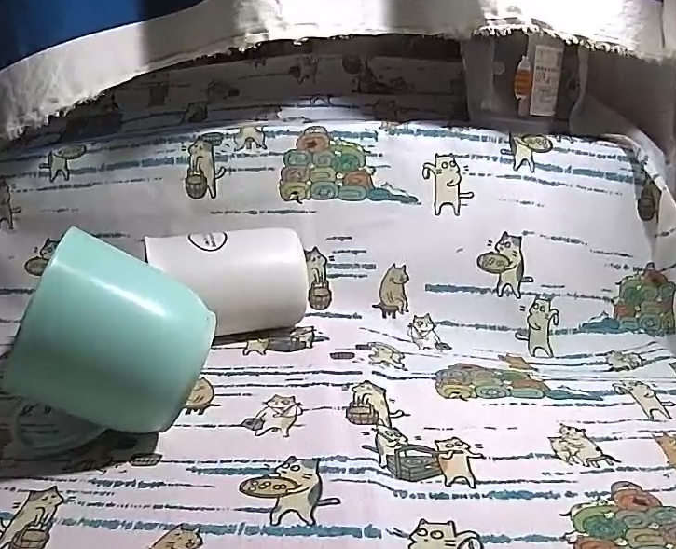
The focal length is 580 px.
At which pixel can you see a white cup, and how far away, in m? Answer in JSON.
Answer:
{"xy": [231, 276], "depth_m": 0.385}

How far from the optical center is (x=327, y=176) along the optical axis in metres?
0.462

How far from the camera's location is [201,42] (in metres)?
0.400

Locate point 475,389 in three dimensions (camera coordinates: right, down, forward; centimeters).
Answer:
(8.6, 6.9, 34.4)

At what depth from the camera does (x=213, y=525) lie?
0.218 m

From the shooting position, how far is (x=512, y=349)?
43.9 centimetres

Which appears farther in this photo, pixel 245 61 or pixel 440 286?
pixel 245 61

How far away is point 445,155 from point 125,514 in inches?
14.09

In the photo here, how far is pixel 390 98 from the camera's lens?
0.569 m

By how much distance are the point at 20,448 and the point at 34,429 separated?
0.022m

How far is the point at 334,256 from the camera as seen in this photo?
46.7 cm

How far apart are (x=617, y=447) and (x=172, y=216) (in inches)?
14.79

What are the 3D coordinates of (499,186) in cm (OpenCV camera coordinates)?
(13.1, -7.6, 45.5)

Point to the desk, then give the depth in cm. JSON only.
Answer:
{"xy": [391, 528], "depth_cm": 22.1}

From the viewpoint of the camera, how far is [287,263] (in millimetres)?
402

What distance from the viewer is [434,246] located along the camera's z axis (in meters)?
0.462

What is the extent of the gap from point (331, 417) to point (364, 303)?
0.169m

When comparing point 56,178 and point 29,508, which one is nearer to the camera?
point 29,508

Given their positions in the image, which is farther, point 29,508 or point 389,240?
point 389,240
